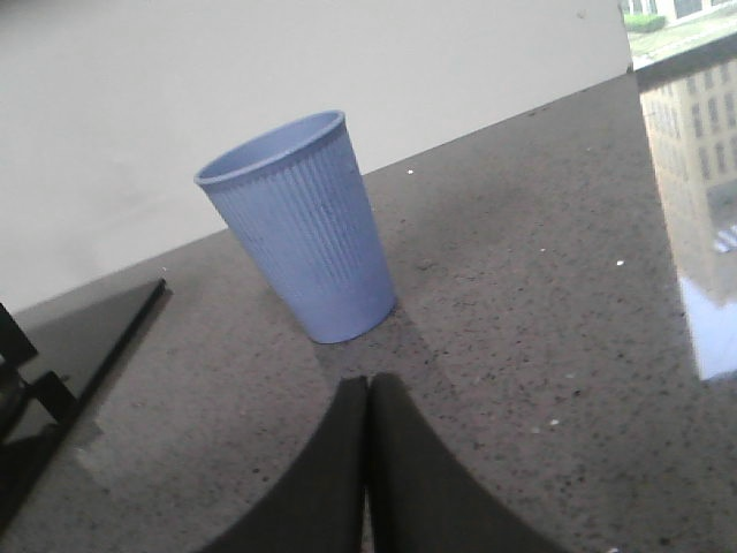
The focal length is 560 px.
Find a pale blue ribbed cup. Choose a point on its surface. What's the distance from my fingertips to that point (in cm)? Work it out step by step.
Where the fingertips would meet: pixel (376, 417), depth ≈ 11.7 cm
Pale blue ribbed cup: pixel (301, 230), depth ≈ 26.7 cm
Ahead = object depth − fingertip depth = 26.7 − 11.7 = 15.0 cm
Right of the fingertips ≈ -3.5 cm
Down from the fingertips ≈ -4.8 cm
Distance = √(ahead² + right² + down²) = √(15.0² + (-3.5)² + (-4.8)²) = 16.1 cm
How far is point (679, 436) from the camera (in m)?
0.18
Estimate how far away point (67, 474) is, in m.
0.30
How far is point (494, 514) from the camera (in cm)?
6.8
